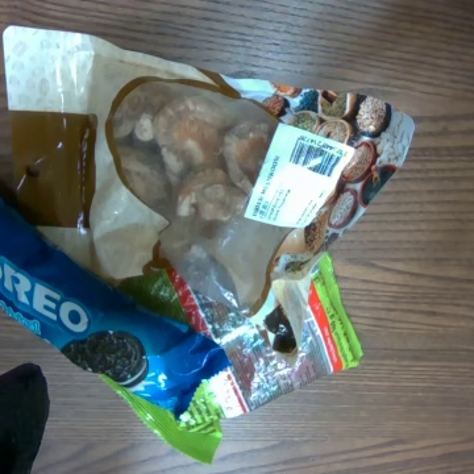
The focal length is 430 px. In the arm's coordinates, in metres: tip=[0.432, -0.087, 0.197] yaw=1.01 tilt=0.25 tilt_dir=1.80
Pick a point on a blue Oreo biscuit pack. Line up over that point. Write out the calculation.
Blue Oreo biscuit pack: at (123, 342)
Spot straight below the gripper: (223, 242)
Gap right in the picture: about -0.054 m
Gap up in the picture: about -0.059 m
Picture right, in the arm's axes = (cos(yaw), sin(yaw)) = (cos(1.01), sin(1.01)) = (0.532, 0.847)
Picture up, in the arm's axes = (-sin(yaw), cos(yaw)) = (-0.847, 0.532)
Move = gap right * picture right + gap up * picture up = -0.054 * (0.532, 0.847) + (-0.059) * (-0.847, 0.532) = (0.021, -0.077) m
New position = tip + move = (0.432, -0.087) + (0.021, -0.077) = (0.453, -0.164) m
Length of the move = sqrt(0.021^2 + (-0.077)^2) = 0.080 m
Lined up before the move (within 0.02 m)? 0.080 >= 0.02, so no
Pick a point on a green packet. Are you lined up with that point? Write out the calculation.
Green packet: at (266, 374)
Spot straight below the gripper: (223, 242)
Gap right in the picture: about 0.031 m
Gap up in the picture: about -0.110 m
Picture right, in the arm's axes = (cos(yaw), sin(yaw)) = (cos(1.01), sin(1.01)) = (0.532, 0.847)
Picture up, in the arm's axes = (-sin(yaw), cos(yaw)) = (-0.847, 0.532)
Move = gap right * picture right + gap up * picture up = 0.031 * (0.532, 0.847) + (-0.110) * (-0.847, 0.532) = (0.110, -0.032) m
New position = tip + move = (0.432, -0.087) + (0.110, -0.032) = (0.542, -0.119) m
Length of the move = sqrt(0.110^2 + (-0.032)^2) = 0.115 m
Lined up (within 0.02 m)? 0.115 >= 0.02, so no
